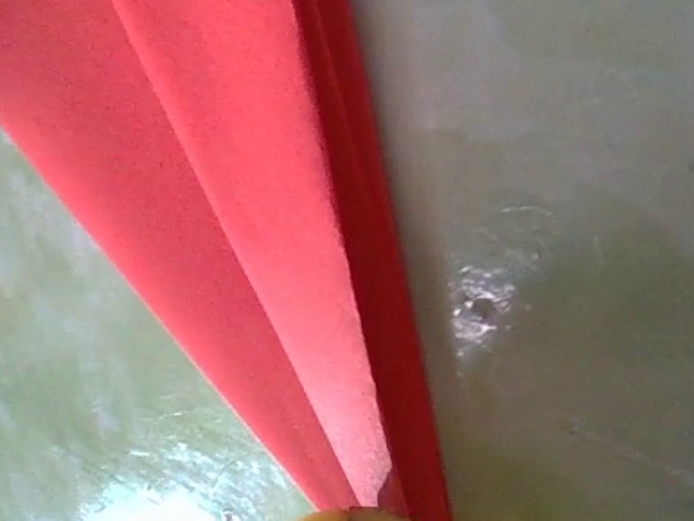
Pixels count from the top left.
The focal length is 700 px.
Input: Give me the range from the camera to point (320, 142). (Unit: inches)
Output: Around 3.1 in
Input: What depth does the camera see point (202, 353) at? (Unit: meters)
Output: Around 0.112 m
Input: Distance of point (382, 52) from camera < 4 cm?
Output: No
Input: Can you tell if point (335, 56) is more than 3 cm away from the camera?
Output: Yes
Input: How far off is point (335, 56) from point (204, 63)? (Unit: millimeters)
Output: Around 21 mm
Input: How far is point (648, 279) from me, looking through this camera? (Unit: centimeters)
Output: Around 6.5 cm
